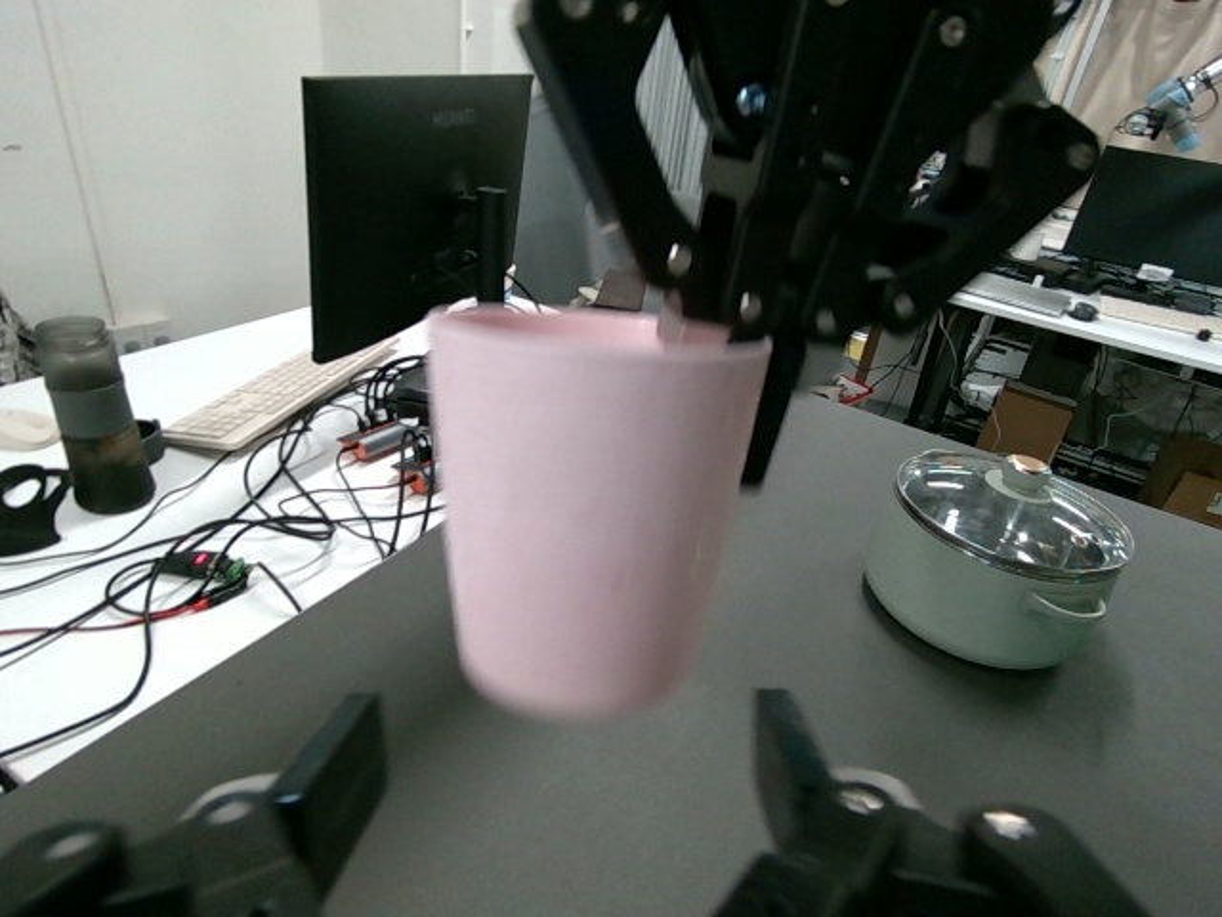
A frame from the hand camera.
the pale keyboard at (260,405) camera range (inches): 41
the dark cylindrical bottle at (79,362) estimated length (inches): 9
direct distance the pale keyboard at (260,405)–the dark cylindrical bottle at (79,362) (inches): 12
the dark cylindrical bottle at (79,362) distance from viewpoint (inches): 30
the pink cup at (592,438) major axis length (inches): 4
